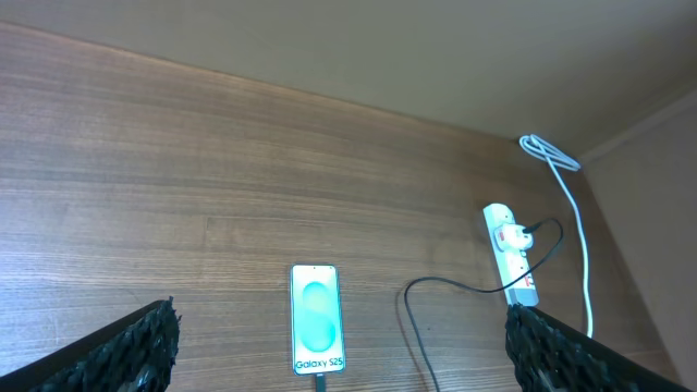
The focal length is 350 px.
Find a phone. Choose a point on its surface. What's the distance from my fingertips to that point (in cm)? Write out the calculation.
Where the fingertips would meet: pixel (345, 321), depth ≈ 9.5 cm
Phone: pixel (316, 305), depth ≈ 49.7 cm
Forward = object depth − fingertip depth = 49.7 − 9.5 = 40.2 cm
Right of the fingertips ≈ -4.6 cm
Down from the fingertips ≈ 12.0 cm
Straight-line distance = √(forward² + right² + down²) = √(40.2² + (-4.6)² + 12.0²) = 42.2 cm
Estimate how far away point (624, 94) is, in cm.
77.5
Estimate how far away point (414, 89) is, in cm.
71.5
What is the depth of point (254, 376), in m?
0.432
